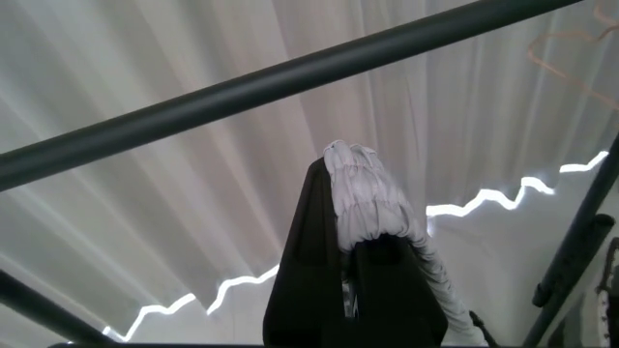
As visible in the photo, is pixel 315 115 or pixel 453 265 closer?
pixel 315 115

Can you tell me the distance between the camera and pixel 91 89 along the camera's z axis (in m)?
0.778

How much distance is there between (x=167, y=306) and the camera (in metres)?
1.389

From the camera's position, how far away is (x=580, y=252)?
533 mm

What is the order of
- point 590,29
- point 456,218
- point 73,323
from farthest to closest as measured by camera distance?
1. point 456,218
2. point 590,29
3. point 73,323

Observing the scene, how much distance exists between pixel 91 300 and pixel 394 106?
4.394ft

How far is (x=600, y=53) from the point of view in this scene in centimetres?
108.0

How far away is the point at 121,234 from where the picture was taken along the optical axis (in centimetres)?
107.5

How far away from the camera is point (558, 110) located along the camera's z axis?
3.908ft

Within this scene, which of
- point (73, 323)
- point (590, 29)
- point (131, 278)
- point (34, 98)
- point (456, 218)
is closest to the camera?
point (73, 323)

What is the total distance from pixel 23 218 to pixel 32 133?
32.9cm

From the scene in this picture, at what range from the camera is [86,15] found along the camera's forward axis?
2.224 ft

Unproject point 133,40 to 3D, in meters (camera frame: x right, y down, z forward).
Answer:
(-0.413, -0.321, 0.731)

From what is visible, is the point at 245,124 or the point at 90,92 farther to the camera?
the point at 245,124

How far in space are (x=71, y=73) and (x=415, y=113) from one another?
38.91 inches

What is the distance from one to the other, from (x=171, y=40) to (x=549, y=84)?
124.1cm

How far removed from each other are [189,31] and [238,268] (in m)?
0.973

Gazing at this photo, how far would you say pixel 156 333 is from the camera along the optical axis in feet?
4.348

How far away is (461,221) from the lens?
55.48 inches

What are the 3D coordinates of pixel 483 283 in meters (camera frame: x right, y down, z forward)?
(0.665, 0.412, 1.199)

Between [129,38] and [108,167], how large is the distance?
389mm

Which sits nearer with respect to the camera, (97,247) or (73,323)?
(73,323)

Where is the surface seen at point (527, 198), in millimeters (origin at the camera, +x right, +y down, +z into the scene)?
(992, 102, 1423)
